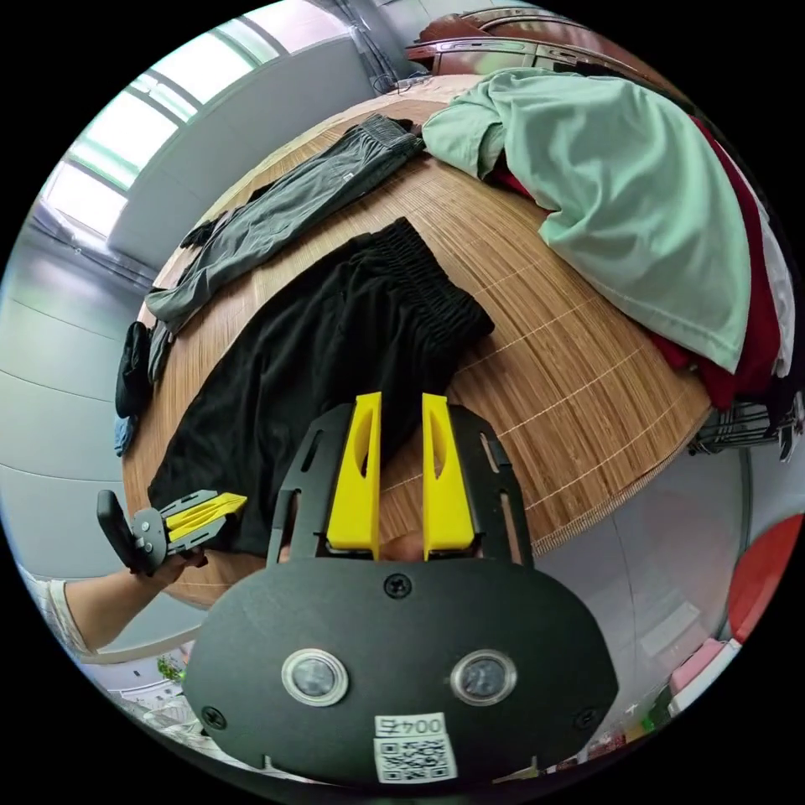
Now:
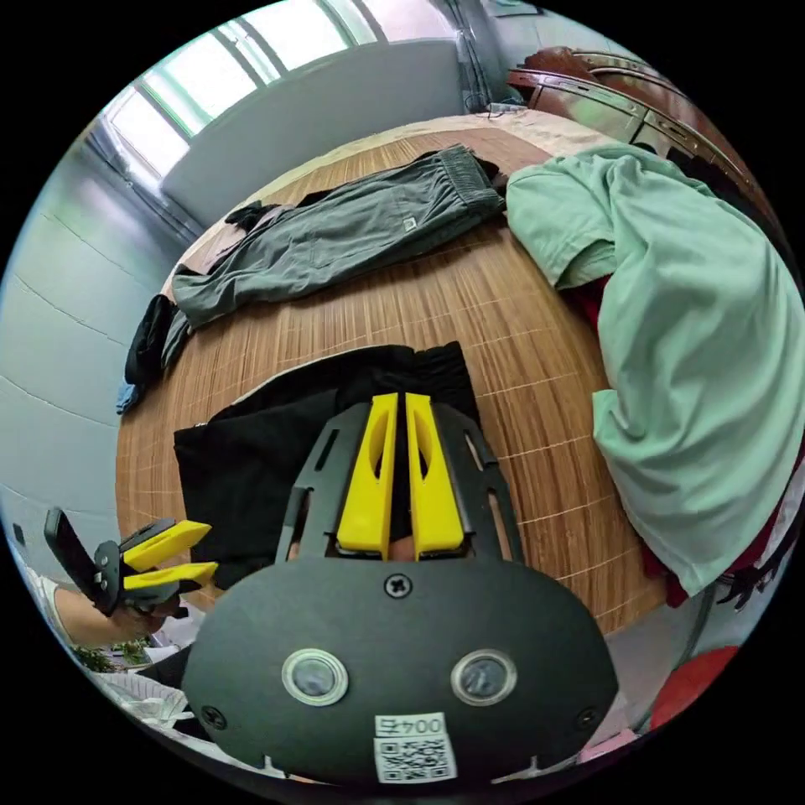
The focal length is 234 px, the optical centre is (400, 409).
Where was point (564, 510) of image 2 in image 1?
[559, 319]
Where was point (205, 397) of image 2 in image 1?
[196, 382]
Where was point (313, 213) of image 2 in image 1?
[263, 200]
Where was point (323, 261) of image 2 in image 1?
[282, 226]
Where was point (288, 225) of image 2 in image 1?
[244, 217]
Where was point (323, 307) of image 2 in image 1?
[290, 258]
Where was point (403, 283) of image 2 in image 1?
[355, 215]
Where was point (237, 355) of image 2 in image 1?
[220, 329]
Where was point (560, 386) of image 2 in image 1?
[509, 234]
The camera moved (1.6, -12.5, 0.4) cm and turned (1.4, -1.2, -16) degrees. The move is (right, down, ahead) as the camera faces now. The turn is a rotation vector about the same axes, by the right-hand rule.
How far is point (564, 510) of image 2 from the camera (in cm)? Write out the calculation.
In image 1: (559, 319)
Lens distortion: too large to triangulate
Depth by eye: about 17.2 cm
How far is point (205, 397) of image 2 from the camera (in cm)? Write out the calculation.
In image 1: (196, 382)
Lens distortion: too large to triangulate
Depth by eye: about 34.3 cm
